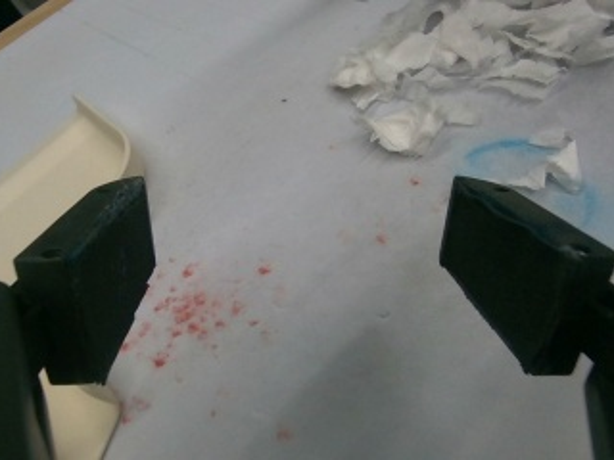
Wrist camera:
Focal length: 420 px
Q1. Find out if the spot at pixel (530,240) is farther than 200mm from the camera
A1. No

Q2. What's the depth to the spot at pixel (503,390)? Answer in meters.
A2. 0.123m

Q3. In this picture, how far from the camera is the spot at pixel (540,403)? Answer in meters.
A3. 0.120m

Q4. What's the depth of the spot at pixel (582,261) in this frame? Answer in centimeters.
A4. 7.2cm

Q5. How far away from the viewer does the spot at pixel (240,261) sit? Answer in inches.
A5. 6.5in

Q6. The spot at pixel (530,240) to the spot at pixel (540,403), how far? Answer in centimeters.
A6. 6.6cm

